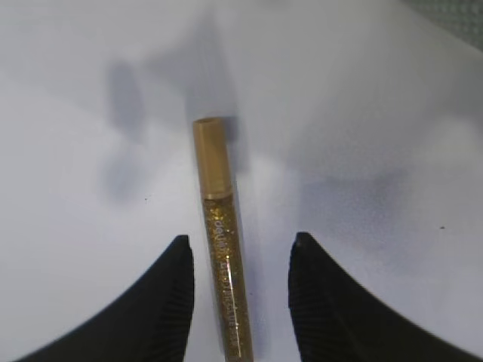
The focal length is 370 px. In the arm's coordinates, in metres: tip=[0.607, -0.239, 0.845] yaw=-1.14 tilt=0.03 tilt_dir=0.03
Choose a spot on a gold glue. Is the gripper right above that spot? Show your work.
Gold glue: at (223, 250)
Going straight down, the gripper lands at: (236, 189)
Error right in the image ≈ -0.006 m
Error up in the image ≈ -0.025 m
Image right, in the arm's axes = (cos(yaw), sin(yaw)) = (cos(-1.14), sin(-1.14)) = (0.418, -0.909)
Image up, in the arm's axes = (-sin(yaw), cos(yaw)) = (0.909, 0.418)
Move = error right · image right + error up · image up = -0.006 · (0.418, -0.909) + (-0.025) · (0.909, 0.418) = (-0.025, -0.005) m
Goal = tip + move = (0.607, -0.239) + (-0.025, -0.005) = (0.582, -0.244) m
Length of the move = √((-0.025)² + (-0.005)²) = 0.025 m
Lined up (within 0.02 m)? 0.025 ≥ 0.02, so no
